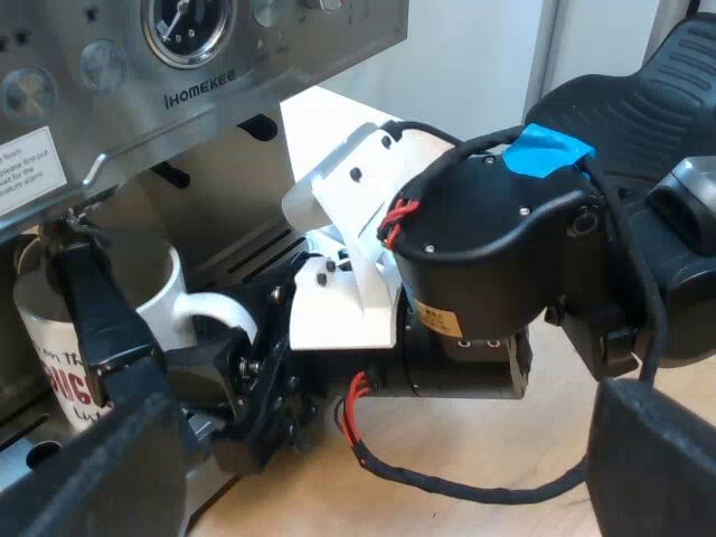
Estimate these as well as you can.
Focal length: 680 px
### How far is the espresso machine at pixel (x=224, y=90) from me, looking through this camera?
29.8 centimeters

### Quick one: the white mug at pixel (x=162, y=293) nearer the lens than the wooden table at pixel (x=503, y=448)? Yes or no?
Yes

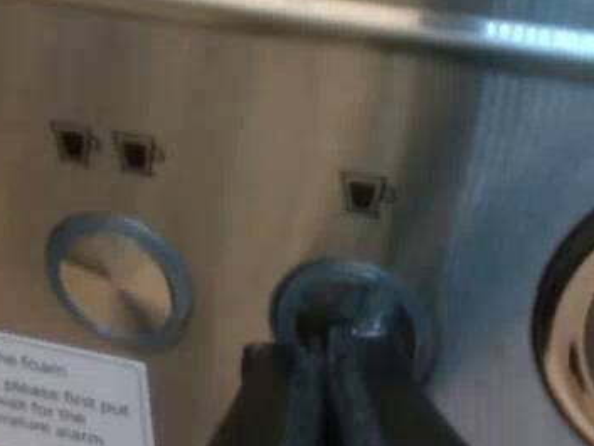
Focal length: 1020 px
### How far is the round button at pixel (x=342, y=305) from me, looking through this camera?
11.9 centimeters

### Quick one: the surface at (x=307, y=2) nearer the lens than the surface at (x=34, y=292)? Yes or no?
Yes

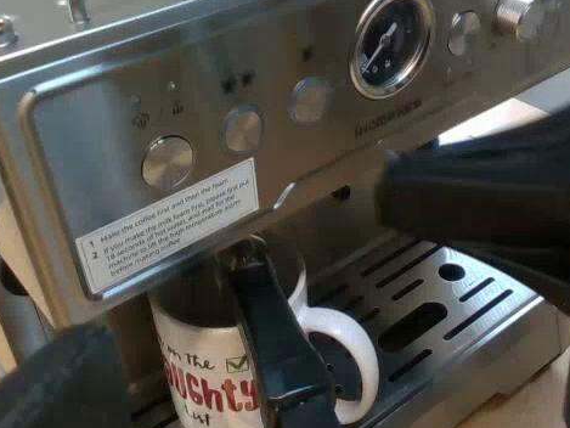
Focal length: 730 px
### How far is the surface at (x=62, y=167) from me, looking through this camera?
22.1 centimeters

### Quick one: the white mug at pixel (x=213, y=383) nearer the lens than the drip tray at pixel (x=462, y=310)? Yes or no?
Yes

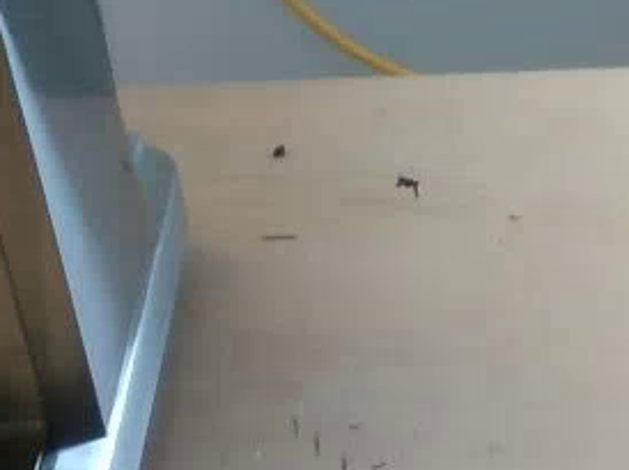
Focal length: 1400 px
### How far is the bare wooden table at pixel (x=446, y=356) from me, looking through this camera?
61.4 centimeters

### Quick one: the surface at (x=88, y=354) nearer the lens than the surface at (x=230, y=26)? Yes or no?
Yes

